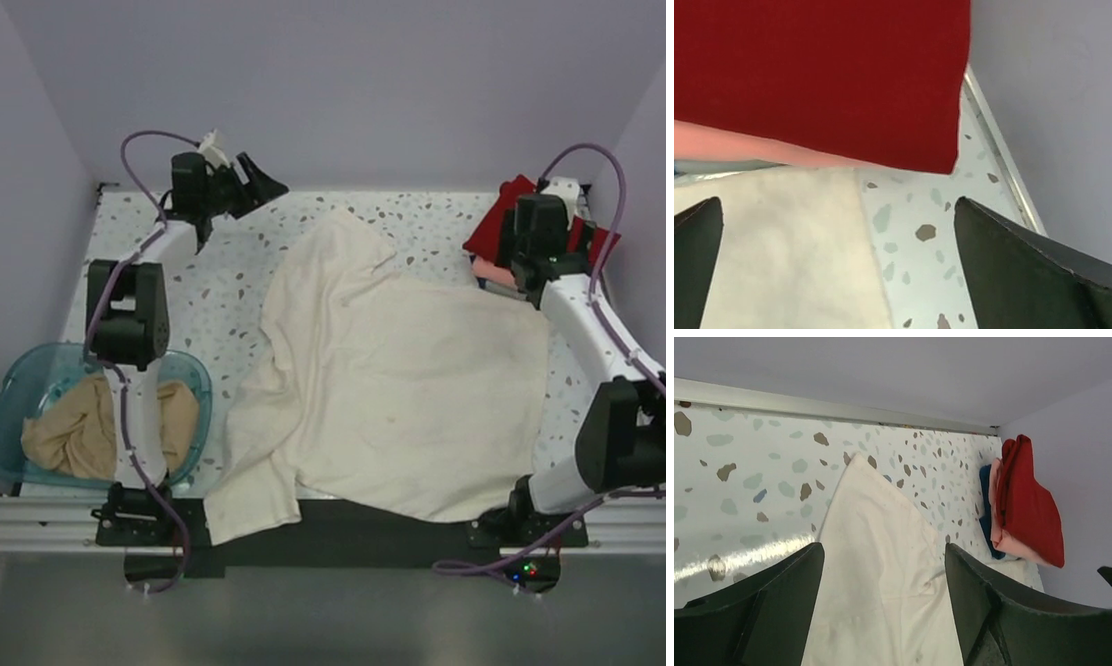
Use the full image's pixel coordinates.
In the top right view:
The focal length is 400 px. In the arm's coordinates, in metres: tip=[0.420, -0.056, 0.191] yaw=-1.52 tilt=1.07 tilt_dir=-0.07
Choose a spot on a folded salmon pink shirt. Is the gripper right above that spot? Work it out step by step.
Folded salmon pink shirt: pixel (691, 140)
Going straight down, the gripper lands at: (791, 223)
Error right in the picture ≈ -0.071 m
Error up in the picture ≈ 0.051 m
Picture right, in the arm's axes = (cos(yaw), sin(yaw)) = (cos(-1.52), sin(-1.52)) = (0.051, -0.999)
Picture up, in the arm's axes = (-sin(yaw), cos(yaw)) = (0.999, 0.051)
Move = error right × picture right + error up × picture up = -0.071 × (0.051, -0.999) + 0.051 × (0.999, 0.051) = (0.047, 0.074) m
Target = tip + move = (0.420, -0.056) + (0.047, 0.074) = (0.467, 0.018) m
Length of the move = √(0.047² + 0.074²) = 0.088 m
Lined up (within 0.02 m)? 0.088 ≥ 0.02, so no
